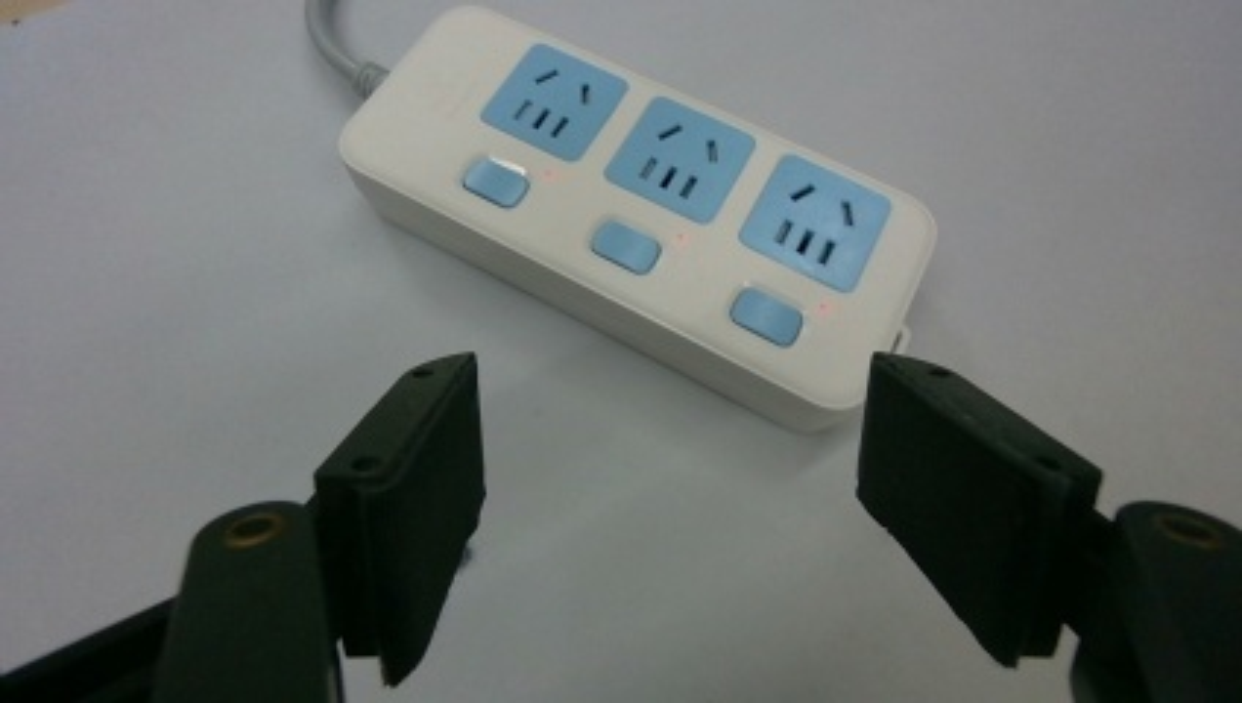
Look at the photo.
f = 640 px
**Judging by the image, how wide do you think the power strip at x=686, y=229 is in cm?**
around 7.2 centimetres

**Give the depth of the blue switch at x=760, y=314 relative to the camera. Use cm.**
around 16.5 centimetres

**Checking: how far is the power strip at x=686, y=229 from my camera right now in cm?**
around 17.3 centimetres

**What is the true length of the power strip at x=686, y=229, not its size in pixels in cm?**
around 16.3 centimetres

